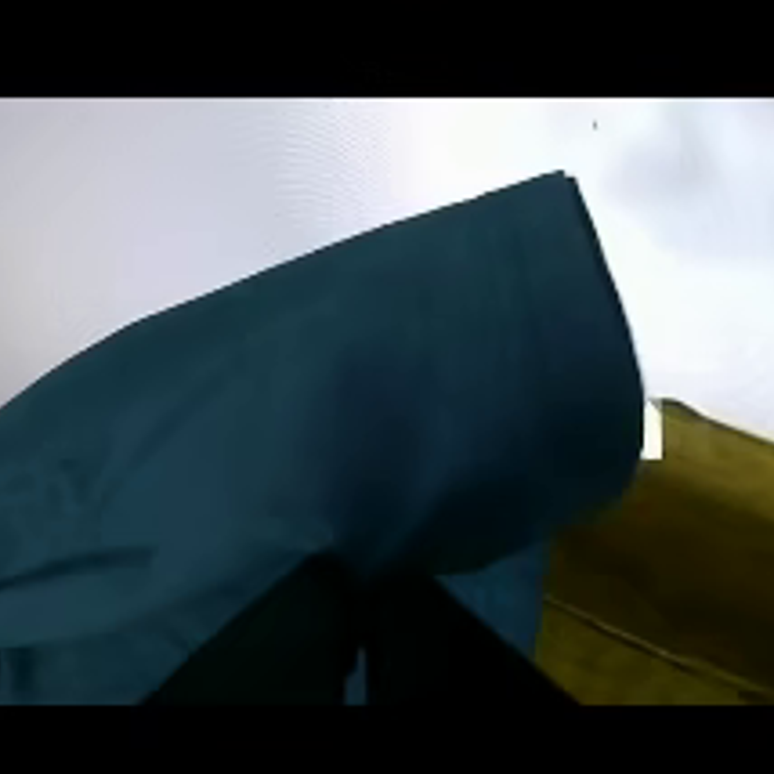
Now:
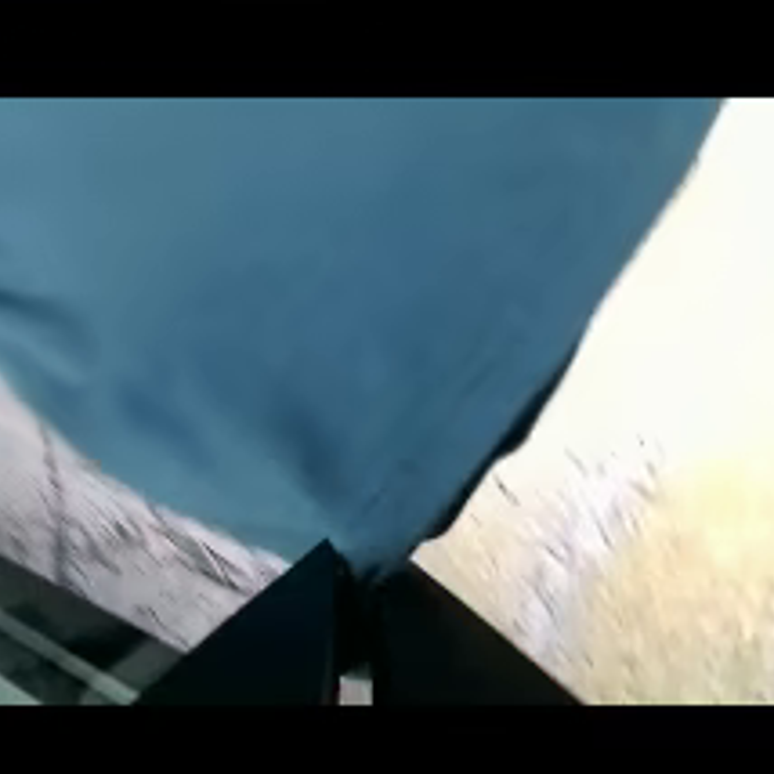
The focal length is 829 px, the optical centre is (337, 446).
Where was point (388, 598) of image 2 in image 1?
on the gripper
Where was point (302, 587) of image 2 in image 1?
on the gripper
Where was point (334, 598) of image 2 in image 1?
on the gripper
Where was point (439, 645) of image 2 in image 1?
on the gripper
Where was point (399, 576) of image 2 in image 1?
on the gripper
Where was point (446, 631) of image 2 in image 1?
on the gripper
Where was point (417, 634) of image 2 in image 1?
on the gripper
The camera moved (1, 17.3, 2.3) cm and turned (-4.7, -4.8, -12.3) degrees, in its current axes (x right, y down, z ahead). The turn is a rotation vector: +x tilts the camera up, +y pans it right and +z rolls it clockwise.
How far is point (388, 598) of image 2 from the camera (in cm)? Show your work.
In image 1: it moves with the camera, so can't triangulate
Estimated depth ~ 13.1 cm
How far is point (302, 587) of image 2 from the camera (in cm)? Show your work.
In image 1: it moves with the camera, so can't triangulate
Estimated depth ~ 13.4 cm
